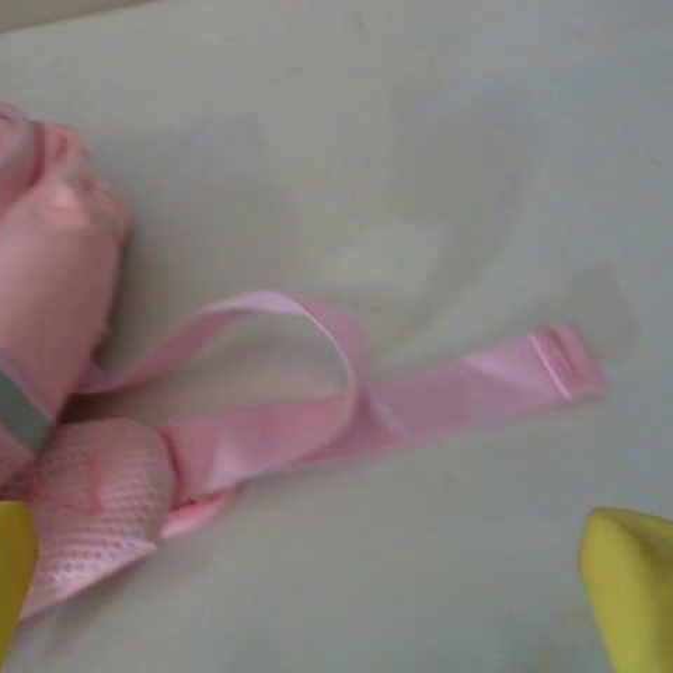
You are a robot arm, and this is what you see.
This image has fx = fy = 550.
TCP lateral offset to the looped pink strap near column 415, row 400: 3.5 cm right
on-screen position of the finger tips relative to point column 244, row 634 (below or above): above
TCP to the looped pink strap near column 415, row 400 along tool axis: 8.1 cm
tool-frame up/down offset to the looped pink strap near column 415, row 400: 2.6 cm down
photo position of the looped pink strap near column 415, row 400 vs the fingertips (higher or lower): higher
